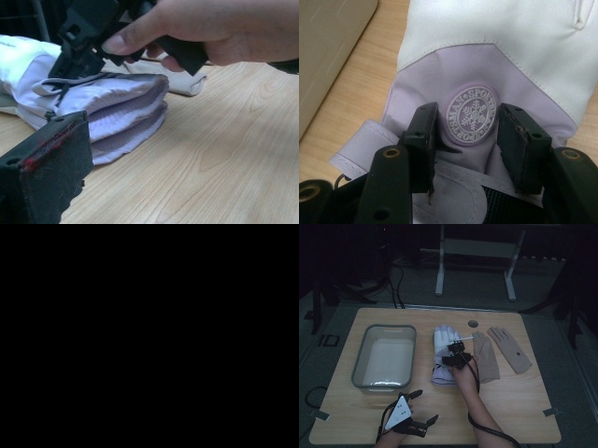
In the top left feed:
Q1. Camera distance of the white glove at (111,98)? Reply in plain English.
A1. The camera is 8.1 inches from the white glove at (111,98).

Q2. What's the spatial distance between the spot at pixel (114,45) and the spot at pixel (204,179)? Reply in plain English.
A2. Best guess: 5.3 inches.

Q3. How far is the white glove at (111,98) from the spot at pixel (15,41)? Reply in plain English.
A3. ~7.0 inches

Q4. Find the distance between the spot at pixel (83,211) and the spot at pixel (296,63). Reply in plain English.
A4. It's about 7.2 inches.

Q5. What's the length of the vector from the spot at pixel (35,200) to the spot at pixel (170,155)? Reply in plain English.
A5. 6.0 inches or so.

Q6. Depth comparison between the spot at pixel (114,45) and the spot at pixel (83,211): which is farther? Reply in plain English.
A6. Farther: the spot at pixel (114,45)

